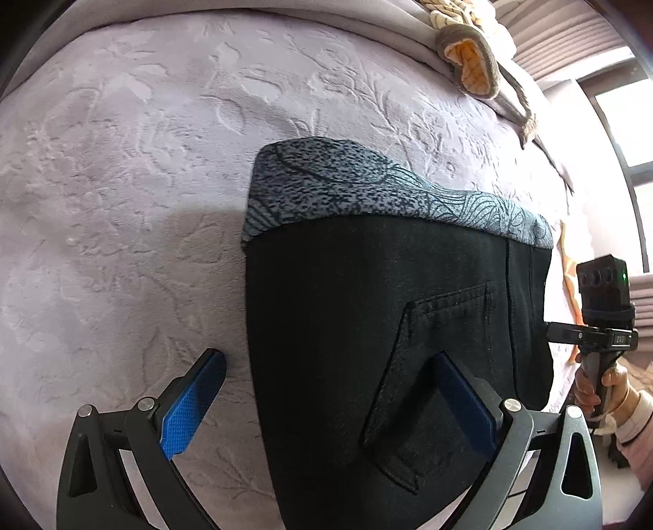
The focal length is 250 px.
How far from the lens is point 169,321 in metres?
0.10

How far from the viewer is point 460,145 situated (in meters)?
0.22

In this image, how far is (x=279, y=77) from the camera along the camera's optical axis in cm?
14.1

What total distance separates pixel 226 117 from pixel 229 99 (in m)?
0.02

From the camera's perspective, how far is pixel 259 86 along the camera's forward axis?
0.438 feet

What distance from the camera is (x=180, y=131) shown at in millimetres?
108

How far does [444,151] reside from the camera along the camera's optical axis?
0.666 feet

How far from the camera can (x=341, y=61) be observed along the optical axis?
0.550 ft

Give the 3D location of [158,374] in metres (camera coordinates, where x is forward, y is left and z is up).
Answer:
(0.098, 0.084, -0.049)

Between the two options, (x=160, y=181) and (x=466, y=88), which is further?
(x=466, y=88)

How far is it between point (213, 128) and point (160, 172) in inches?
1.65

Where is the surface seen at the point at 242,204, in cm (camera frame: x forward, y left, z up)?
(12.3, 4.5, 3.8)

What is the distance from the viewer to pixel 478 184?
0.23 m

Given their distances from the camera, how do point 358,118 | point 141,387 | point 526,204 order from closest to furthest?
point 141,387 < point 358,118 < point 526,204

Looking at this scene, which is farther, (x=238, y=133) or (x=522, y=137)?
(x=522, y=137)

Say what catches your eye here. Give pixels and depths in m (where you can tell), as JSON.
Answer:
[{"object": "orange cloth", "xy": [569, 277]}, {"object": "lilac bedspread", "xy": [123, 204], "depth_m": 0.092}, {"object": "grey patterned lining strip", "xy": [347, 196]}, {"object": "black pants", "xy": [367, 326]}, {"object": "back pocket", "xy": [425, 368], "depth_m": 0.111}]

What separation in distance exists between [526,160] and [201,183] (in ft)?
1.69

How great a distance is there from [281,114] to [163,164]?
0.269 feet
